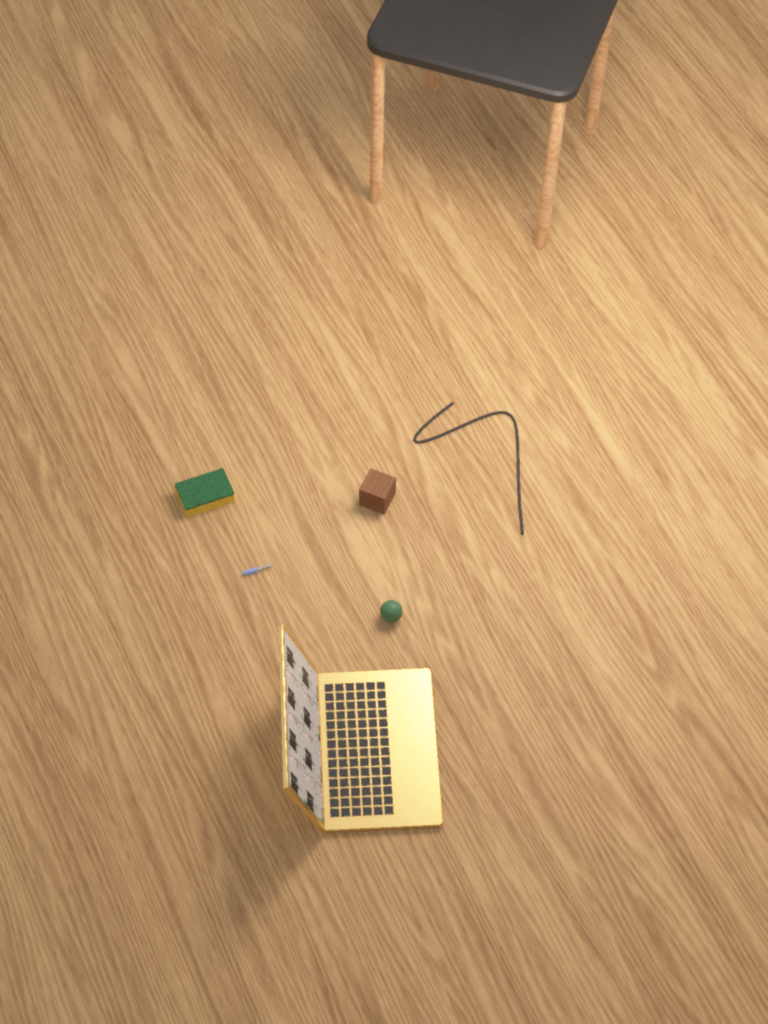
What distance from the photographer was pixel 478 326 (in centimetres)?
382.2

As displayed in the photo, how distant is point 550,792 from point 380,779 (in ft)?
0.991

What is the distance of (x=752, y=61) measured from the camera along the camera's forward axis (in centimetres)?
427.7

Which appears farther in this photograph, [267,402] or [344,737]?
[267,402]

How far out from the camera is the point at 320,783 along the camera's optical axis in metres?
3.208

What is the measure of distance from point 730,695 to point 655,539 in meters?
0.356

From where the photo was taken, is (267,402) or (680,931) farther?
(267,402)

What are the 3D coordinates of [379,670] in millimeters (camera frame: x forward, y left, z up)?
(3354, 8, -291)

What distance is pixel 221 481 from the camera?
3556 mm

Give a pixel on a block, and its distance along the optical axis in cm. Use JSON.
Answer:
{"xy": [377, 491], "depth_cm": 352.0}

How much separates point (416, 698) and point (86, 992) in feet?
2.544

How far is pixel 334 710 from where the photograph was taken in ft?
10.845

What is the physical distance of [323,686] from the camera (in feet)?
10.933

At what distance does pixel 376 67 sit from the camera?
12.056ft

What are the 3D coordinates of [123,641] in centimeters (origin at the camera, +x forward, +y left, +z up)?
(339.2, 48.4, -24.0)

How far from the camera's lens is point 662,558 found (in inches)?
138.21

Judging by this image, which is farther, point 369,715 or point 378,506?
point 378,506

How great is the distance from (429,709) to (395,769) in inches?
5.31
